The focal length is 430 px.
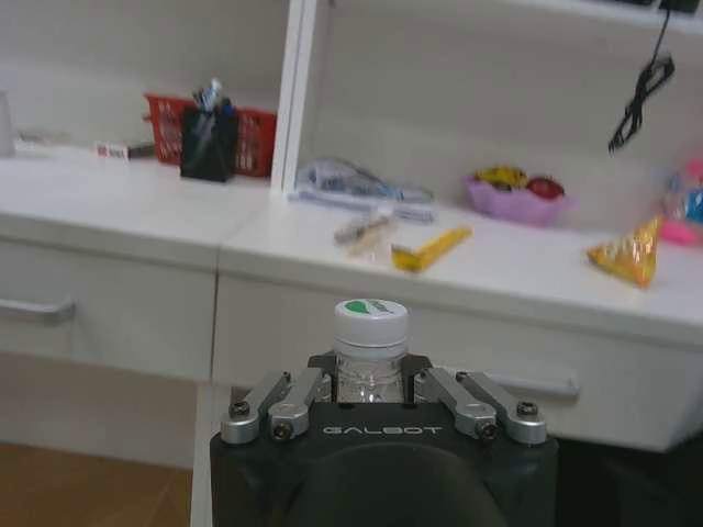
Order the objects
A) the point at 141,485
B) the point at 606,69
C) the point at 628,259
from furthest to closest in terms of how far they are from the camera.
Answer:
the point at 141,485
the point at 606,69
the point at 628,259

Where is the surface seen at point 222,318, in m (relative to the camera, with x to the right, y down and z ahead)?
(-0.118, 0.049, 0.408)

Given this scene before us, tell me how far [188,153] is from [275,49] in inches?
12.71

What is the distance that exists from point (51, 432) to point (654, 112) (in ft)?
5.176

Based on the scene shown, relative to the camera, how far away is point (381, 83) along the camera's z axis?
85.1cm

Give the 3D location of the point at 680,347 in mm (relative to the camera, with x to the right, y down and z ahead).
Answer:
(319, 77, 408)

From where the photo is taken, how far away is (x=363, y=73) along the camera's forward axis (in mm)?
845

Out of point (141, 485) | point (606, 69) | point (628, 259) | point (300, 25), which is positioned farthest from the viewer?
point (141, 485)

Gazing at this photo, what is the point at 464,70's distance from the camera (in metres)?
0.839

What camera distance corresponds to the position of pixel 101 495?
0.999 metres

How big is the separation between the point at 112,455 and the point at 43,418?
19.6cm

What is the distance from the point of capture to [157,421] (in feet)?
3.537

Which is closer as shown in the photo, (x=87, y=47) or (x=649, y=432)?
(x=649, y=432)

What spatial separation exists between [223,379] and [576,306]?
345 millimetres

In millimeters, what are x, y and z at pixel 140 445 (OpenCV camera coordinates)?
(-531, 458, 1098)

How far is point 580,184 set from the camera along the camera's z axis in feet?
2.942

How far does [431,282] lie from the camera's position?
0.398 metres

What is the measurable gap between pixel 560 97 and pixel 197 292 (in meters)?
0.805

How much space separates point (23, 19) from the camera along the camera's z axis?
0.838 metres

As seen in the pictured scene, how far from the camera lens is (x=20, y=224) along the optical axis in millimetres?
385

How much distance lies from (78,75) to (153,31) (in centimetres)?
18.4

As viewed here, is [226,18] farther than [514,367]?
Yes

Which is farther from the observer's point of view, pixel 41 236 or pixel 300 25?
pixel 300 25
